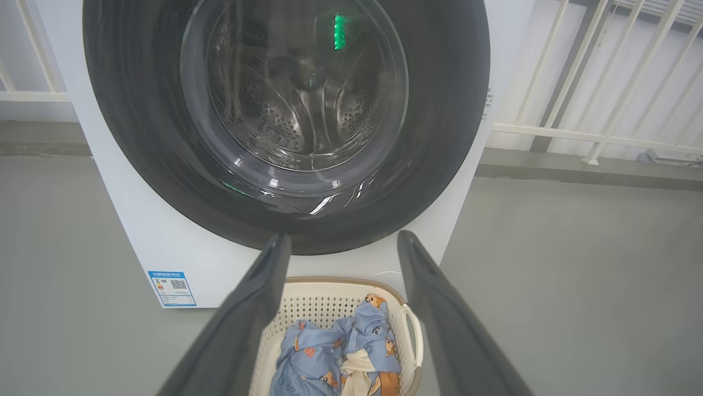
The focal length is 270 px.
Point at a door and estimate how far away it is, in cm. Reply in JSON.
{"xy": [439, 165], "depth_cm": 39.1}
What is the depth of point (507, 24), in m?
0.344
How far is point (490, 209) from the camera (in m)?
1.056
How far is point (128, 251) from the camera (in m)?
0.699
